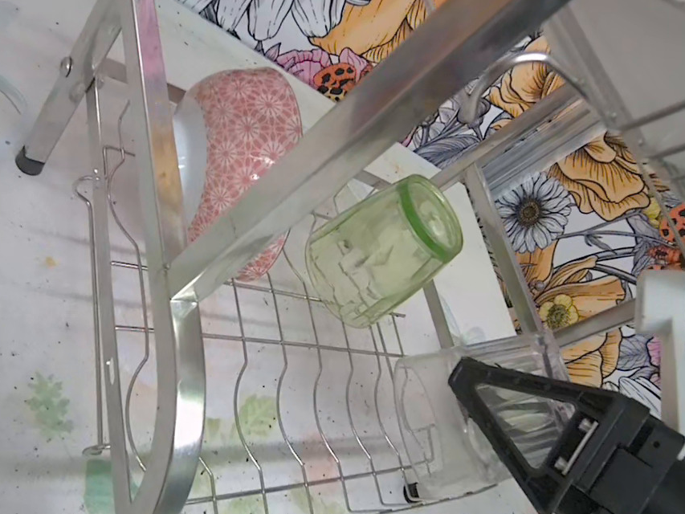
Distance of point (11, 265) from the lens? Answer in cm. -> Roughly 29.2 cm
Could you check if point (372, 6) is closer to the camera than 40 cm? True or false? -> False
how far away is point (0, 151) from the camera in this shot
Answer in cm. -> Roughly 31.9 cm
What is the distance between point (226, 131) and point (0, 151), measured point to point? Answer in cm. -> Roughly 16.0 cm
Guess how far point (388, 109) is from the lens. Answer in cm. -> Roughly 12.8 cm
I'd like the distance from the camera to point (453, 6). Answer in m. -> Roughly 0.116 m
